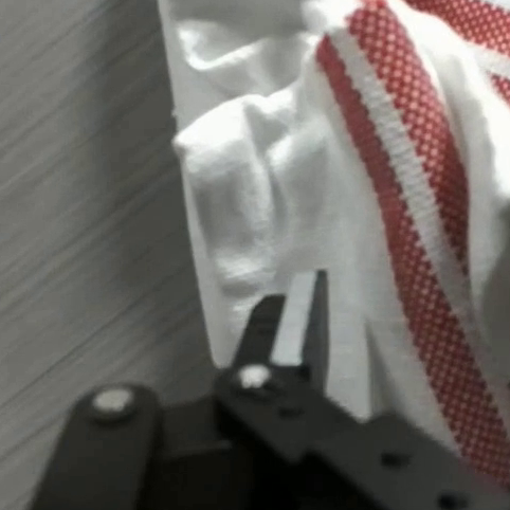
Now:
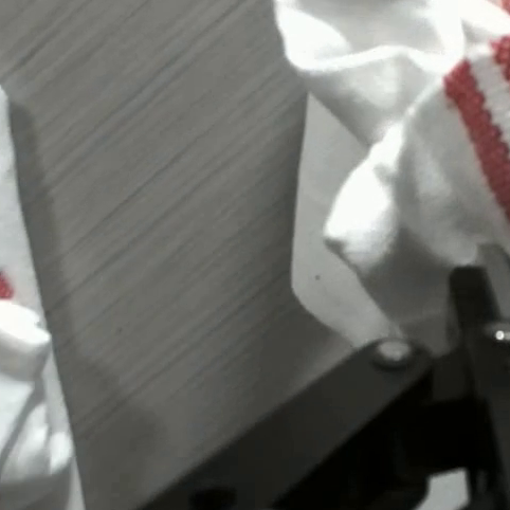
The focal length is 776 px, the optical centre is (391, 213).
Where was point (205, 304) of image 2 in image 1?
hidden
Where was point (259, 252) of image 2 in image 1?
hidden
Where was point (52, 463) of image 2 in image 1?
out of view
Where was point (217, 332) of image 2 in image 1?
out of view
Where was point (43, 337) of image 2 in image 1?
out of view
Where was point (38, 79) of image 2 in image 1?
out of view
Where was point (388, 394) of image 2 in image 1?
on the gripper
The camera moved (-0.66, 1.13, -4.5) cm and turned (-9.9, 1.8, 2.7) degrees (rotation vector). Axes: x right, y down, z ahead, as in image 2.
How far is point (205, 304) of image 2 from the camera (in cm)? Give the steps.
Match in image 1: hidden, so can't triangulate
Depth ≈ 27.1 cm
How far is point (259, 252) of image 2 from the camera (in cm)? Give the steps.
Match in image 1: hidden, so can't triangulate
Depth ≈ 26.6 cm
